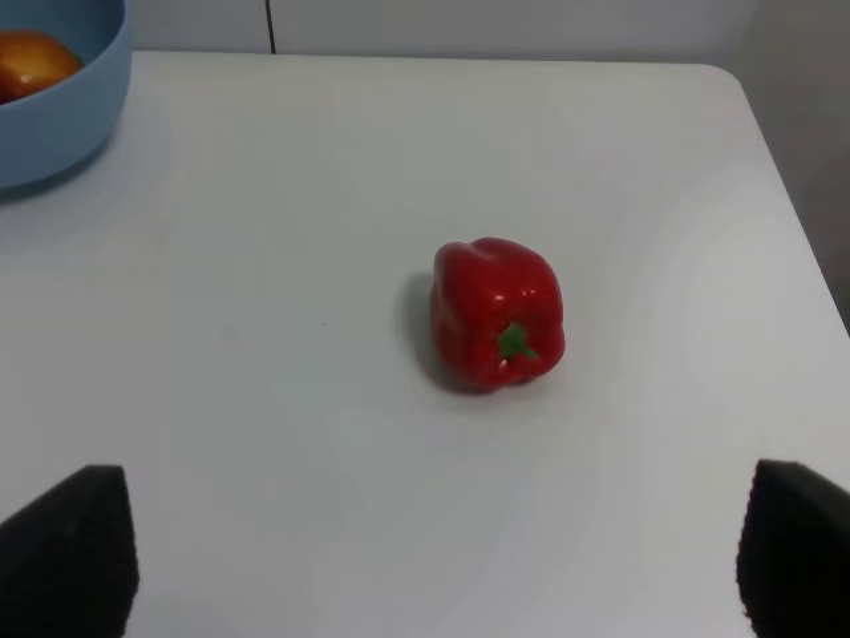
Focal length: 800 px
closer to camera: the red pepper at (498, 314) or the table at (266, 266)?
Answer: Should be the red pepper.
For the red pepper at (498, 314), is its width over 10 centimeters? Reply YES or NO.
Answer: NO.
